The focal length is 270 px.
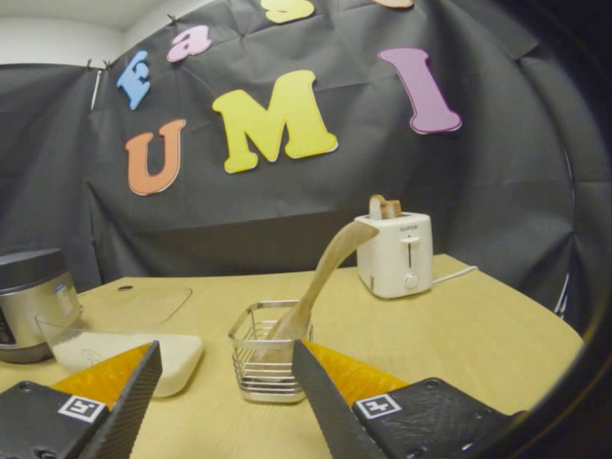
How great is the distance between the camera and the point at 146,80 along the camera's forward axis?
0.898m

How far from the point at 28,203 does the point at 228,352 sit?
45.06 inches

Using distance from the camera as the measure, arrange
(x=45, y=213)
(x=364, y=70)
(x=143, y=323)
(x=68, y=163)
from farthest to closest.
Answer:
1. (x=68, y=163)
2. (x=45, y=213)
3. (x=364, y=70)
4. (x=143, y=323)

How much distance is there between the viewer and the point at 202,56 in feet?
2.633

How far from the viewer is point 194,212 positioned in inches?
32.46

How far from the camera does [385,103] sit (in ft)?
2.047

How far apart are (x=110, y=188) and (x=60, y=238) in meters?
0.381

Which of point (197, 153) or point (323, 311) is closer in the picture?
point (323, 311)

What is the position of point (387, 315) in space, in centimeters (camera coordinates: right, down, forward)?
(14.5, 15.2, 41.0)

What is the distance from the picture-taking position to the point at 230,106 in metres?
0.769

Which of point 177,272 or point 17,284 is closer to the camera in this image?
point 17,284

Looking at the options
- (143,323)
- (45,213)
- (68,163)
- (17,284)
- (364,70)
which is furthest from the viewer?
(68,163)

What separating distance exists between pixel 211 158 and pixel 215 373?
0.738m

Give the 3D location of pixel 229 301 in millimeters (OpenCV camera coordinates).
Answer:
(-165, 183, 559)

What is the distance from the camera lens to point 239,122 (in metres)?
0.764

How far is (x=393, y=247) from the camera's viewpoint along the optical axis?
47.3 centimetres

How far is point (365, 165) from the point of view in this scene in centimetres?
67.0

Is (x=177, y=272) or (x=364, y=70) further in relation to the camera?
(x=177, y=272)

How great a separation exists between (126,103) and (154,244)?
822 millimetres

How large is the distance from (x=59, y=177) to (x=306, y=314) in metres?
1.345

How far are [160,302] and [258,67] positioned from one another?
2.877ft

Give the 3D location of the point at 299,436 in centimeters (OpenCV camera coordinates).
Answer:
(1.5, 20.0, 16.5)

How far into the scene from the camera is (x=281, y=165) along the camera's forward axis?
737mm
